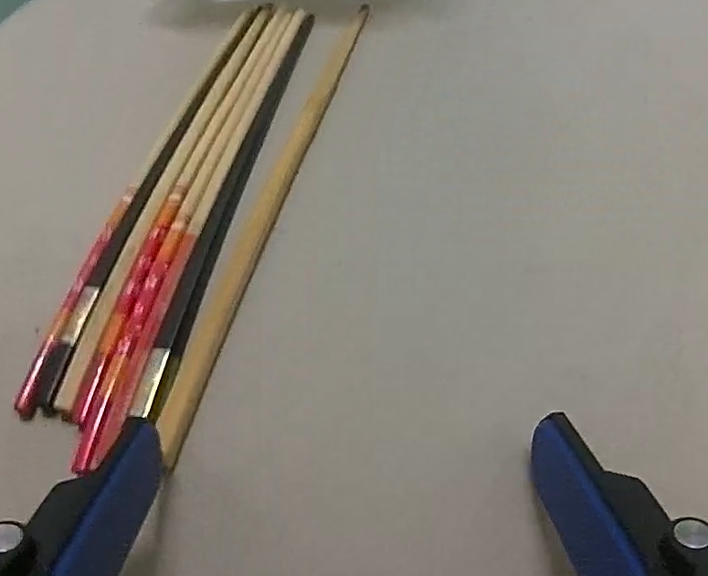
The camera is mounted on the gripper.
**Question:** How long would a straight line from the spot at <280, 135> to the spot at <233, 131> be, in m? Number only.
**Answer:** 0.019

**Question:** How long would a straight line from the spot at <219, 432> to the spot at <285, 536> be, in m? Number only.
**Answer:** 0.031

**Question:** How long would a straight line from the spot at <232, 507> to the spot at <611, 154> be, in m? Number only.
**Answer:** 0.163

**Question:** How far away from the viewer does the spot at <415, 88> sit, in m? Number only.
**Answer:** 0.214

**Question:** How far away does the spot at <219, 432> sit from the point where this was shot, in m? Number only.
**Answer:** 0.130

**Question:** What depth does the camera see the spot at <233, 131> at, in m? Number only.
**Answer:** 0.203

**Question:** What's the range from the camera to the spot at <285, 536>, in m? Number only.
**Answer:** 0.113

